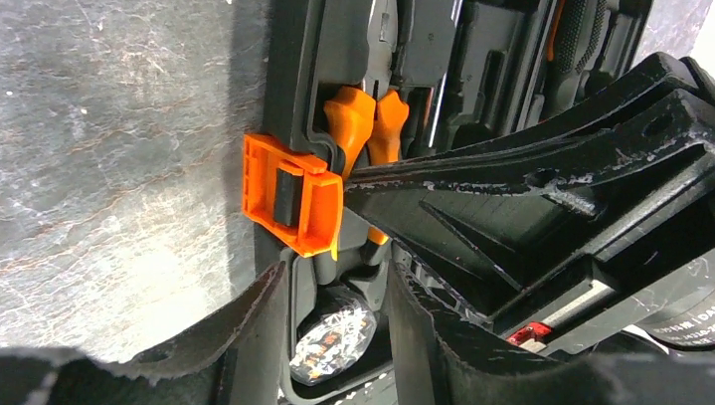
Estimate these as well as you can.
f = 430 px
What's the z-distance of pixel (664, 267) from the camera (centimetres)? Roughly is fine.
about 13cm
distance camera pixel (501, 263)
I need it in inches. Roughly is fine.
about 6in
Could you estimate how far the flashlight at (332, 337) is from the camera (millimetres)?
about 216mm
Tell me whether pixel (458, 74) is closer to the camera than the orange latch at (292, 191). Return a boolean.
false
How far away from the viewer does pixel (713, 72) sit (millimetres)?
about 537mm
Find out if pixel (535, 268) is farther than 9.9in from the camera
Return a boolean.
false
